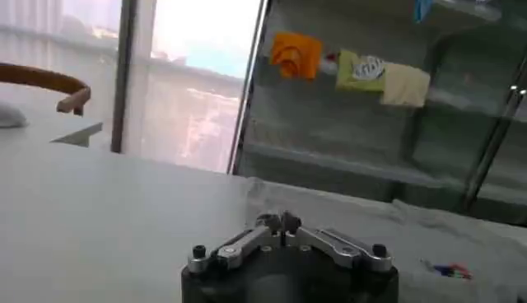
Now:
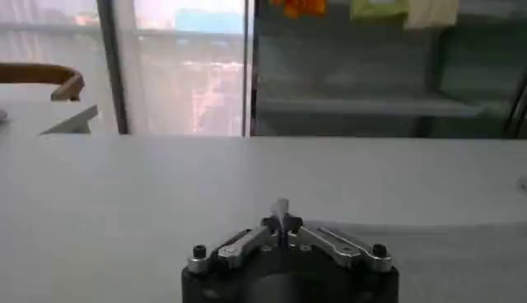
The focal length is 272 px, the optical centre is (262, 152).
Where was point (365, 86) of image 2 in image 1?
[345, 145]
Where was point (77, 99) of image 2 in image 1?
[81, 110]
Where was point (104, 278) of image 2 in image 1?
[88, 260]
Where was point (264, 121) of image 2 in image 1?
[249, 162]
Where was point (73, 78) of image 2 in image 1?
[82, 91]
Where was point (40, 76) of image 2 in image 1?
[51, 83]
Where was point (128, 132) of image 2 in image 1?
[121, 149]
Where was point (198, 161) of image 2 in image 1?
[177, 187]
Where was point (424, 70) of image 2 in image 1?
[400, 139]
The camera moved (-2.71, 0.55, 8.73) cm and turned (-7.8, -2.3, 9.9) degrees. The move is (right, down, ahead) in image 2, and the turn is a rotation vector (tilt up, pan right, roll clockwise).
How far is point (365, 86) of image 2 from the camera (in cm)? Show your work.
Match in image 1: (345, 145)
Lens distortion: small
With the camera's turn undone = (345, 145) rotated by (7.8, 2.3, -9.9) degrees = (353, 92)
Disparity in x = 353 - 365 = -12 px
Pixels from centre = 353 - 262 = 91 px
Depth = (focal length * move right - pixels from centre * move ahead) / disparity = (272 * (-2.71) - 91 * 8.73) / (-12) = (-737.12 - 794.43) / (-12) = -1531.55 / (-12) = 127.6 cm
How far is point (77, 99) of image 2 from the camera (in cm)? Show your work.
Match in image 1: (81, 110)
Lens distortion: small
With the camera's turn undone = (81, 110) rotated by (7.8, 2.3, -9.9) degrees = (85, 104)
Disparity in x = 85 - 77 = 8 px, too small to triangulate
Estimated depth: about 114.1 cm
